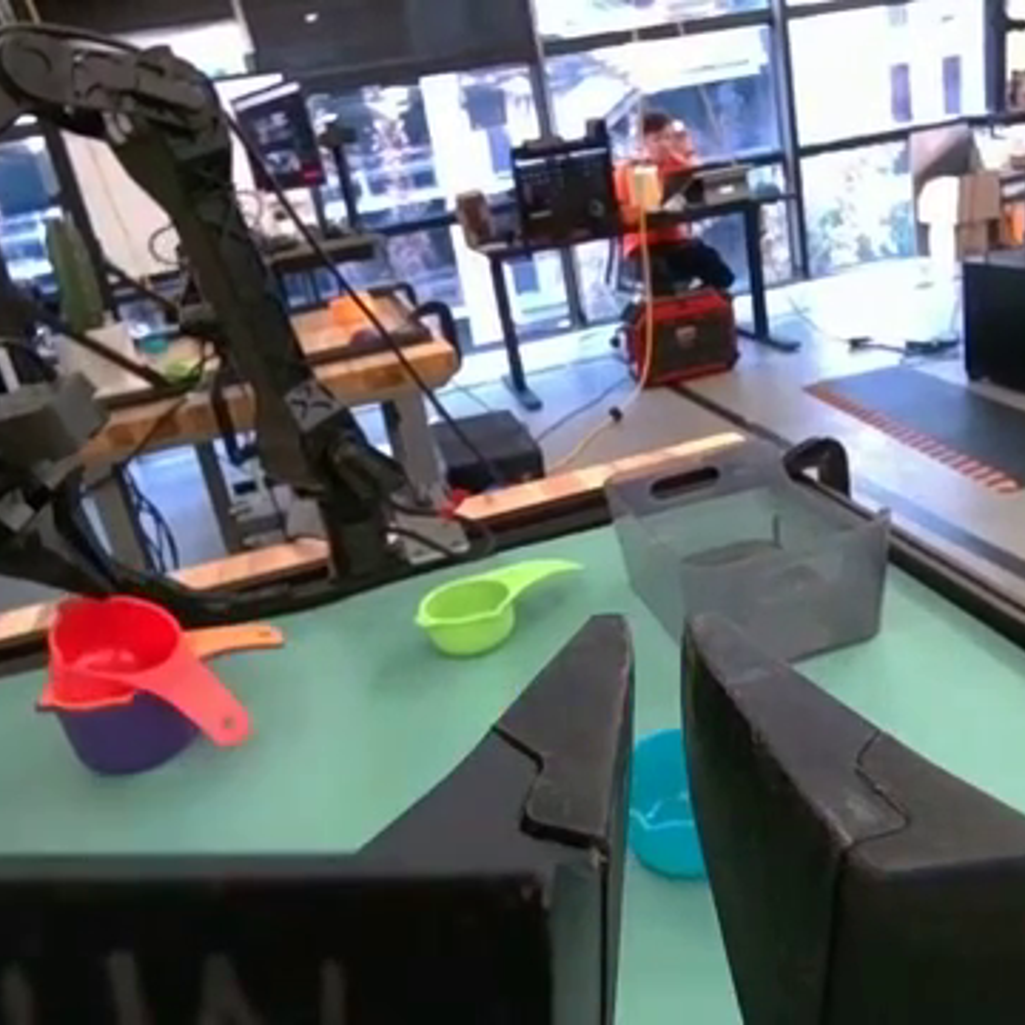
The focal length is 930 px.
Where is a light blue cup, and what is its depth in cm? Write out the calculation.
Pixel: (661, 824)
Edge pixels: (646, 739), (670, 876)
Size in pixels = sqrt((670 - 646)^2 + (876 - 739)^2) = 139 px
Physical size ≈ 6.5 cm
Depth = focal length * physical size / size in pixels = 930 * 6.5 / 139 = 43.5 cm
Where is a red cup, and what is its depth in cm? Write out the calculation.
Pixel: (138, 696)
Edge pixels: (64, 605), (176, 753)
Size in pixels = sqrt((176 - 64)^2 + (753 - 605)^2) = 186 px
Physical size ≈ 11.7 cm
Depth = focal length * physical size / size in pixels = 930 * 11.7 / 186 = 58.5 cm
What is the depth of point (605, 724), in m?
0.08
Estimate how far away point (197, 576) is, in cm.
81.2
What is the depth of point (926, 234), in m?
4.97
